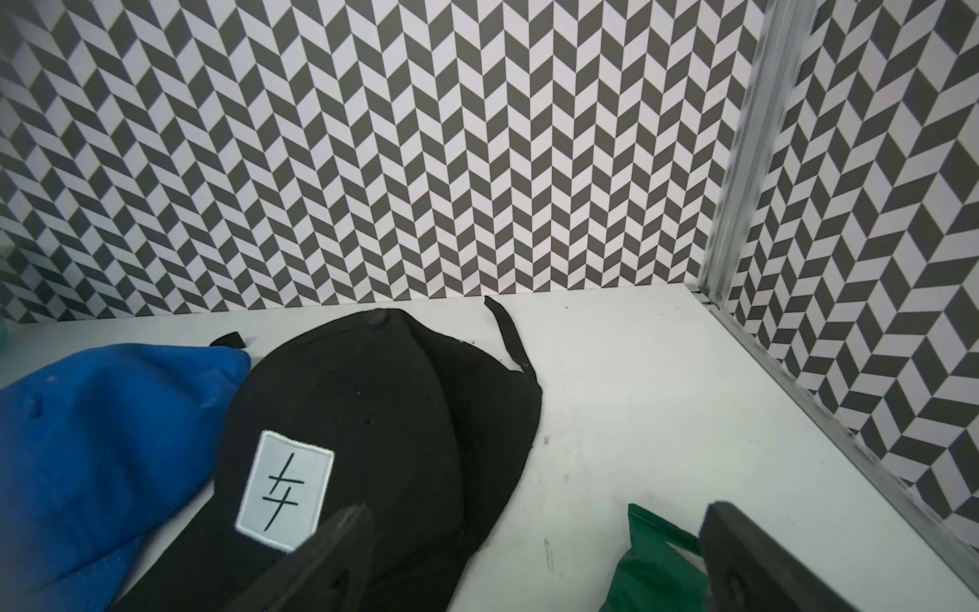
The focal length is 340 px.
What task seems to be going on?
Possibly picking up a green packet
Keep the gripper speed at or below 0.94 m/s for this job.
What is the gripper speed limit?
0.94 m/s
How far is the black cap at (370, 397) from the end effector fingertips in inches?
5.6 inches.
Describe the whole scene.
A blue cap and a black cap with a white patch lie on a white surface, with a shiny green packet near the gripper's fingers. Behind and to the right are walls with a dark and white zigzag pattern, meeting at a metal corner post.
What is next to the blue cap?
A black cap
